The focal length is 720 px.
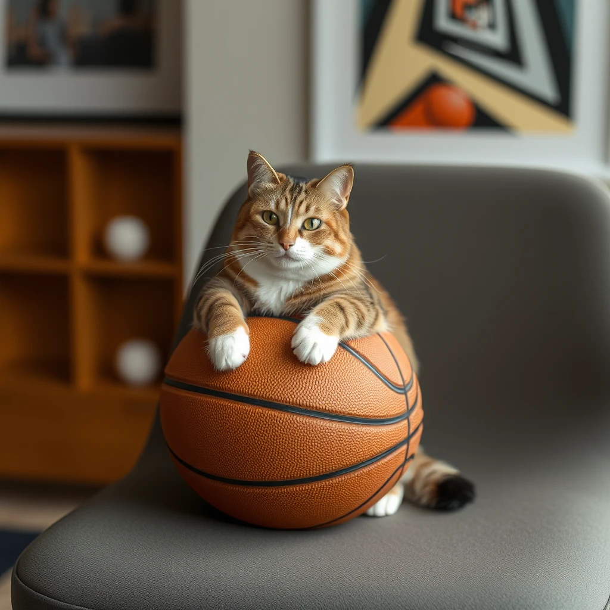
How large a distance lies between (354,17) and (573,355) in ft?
4.03

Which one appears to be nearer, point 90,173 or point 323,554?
point 323,554

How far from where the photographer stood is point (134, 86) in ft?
8.02

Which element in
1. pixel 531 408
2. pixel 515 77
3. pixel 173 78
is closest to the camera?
pixel 531 408

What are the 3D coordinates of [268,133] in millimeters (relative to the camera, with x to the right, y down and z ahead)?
(-109, -513, 2156)

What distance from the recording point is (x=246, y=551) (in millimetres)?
914

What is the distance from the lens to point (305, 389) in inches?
35.2

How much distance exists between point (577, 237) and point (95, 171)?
5.26 ft

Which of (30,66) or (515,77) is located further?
(30,66)

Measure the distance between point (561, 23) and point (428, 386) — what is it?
1207 mm

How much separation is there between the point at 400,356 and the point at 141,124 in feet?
5.68

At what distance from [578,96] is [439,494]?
1.38 metres

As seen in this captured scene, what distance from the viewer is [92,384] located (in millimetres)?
2287

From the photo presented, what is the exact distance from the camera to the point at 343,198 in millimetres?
1008

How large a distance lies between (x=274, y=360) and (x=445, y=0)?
1.53 meters

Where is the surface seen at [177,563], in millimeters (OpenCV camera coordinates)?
(-157, 319, 889)

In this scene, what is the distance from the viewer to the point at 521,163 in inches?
81.0

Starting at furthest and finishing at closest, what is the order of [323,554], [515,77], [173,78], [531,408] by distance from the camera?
[173,78] > [515,77] > [531,408] > [323,554]

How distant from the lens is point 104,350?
2535 millimetres

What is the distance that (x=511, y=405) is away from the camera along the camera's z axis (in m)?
1.34

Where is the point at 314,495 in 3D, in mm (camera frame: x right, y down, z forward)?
(12, 241, 911)

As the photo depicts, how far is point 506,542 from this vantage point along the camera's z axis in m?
0.97

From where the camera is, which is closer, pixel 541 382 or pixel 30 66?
pixel 541 382
